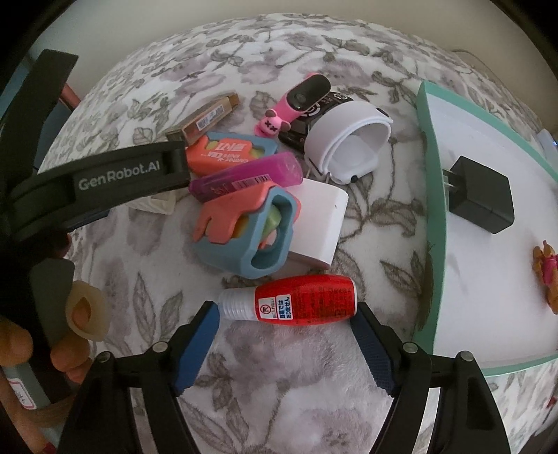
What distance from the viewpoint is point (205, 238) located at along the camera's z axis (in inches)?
4.55

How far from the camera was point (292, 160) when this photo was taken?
9.9 centimetres

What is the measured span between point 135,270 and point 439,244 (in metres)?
0.21

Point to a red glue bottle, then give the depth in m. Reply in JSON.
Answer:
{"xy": [300, 302], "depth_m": 0.103}

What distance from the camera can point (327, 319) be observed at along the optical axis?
100 millimetres

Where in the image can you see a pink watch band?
(296, 101)

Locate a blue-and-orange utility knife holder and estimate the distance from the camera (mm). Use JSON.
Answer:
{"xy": [251, 226], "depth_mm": 85}

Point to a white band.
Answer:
(348, 146)

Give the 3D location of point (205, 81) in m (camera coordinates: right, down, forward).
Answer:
(-0.093, -0.199, 0.193)

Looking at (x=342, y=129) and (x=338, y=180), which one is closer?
(x=342, y=129)

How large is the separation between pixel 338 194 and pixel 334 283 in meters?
0.05

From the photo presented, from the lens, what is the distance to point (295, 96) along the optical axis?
0.11m

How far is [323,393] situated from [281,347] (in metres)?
0.04

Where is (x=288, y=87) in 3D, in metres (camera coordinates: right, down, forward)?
(0.006, -0.155, 0.169)

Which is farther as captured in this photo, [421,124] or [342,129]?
[421,124]

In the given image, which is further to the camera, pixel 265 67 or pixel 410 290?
pixel 265 67

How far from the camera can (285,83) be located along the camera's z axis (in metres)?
0.17

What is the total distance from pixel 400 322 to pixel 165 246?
0.559 feet

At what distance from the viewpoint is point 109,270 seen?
147 mm

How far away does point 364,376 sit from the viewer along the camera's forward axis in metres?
0.11

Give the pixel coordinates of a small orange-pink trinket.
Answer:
(548,265)

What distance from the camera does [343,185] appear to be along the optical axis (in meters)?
0.14

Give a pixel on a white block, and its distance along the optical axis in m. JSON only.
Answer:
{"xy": [320, 219], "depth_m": 0.107}
